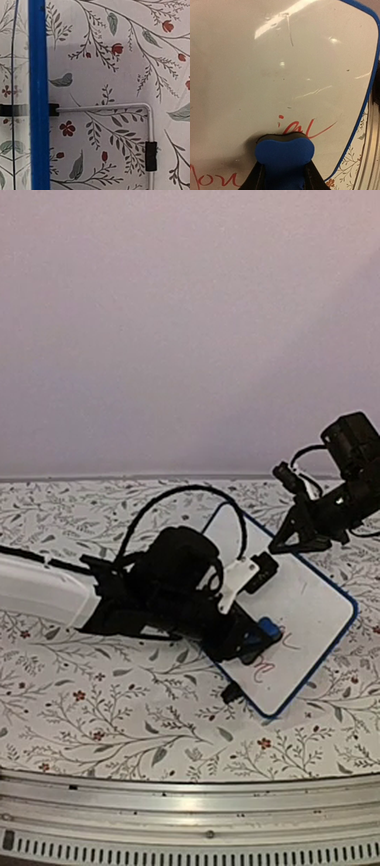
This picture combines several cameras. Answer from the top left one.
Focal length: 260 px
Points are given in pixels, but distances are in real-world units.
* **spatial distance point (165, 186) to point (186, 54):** 11.7 centimeters
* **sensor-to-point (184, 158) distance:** 22.0 centimeters
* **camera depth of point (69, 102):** 26.6 centimeters
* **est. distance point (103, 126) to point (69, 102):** 4.4 centimeters
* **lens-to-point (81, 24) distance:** 26.7 centimeters
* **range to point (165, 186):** 22.4 centimeters
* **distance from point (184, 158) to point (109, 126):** 7.6 centimeters
